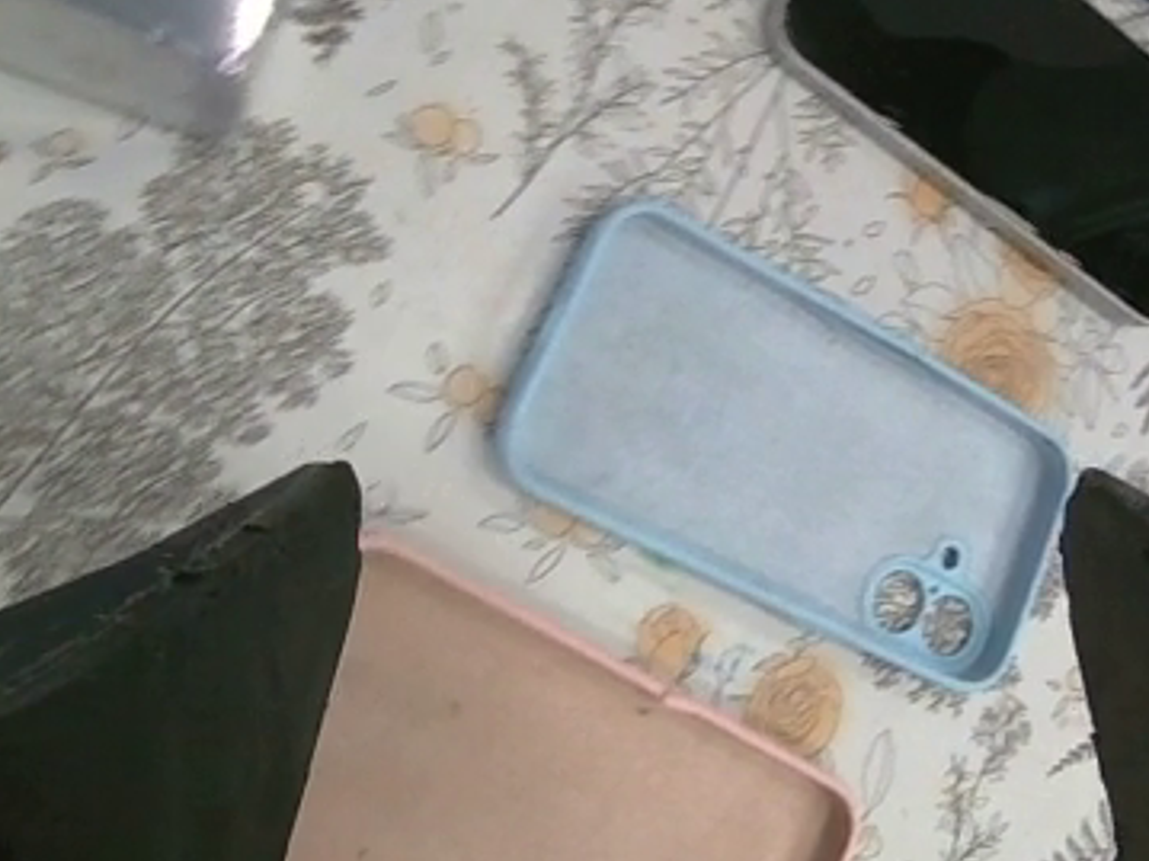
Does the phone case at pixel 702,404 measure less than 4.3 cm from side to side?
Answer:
no
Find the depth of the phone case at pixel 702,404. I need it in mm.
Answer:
That's 312 mm.
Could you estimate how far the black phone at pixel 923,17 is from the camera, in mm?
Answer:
It's roughly 332 mm from the lens.
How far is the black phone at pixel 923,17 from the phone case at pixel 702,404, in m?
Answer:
~0.119 m
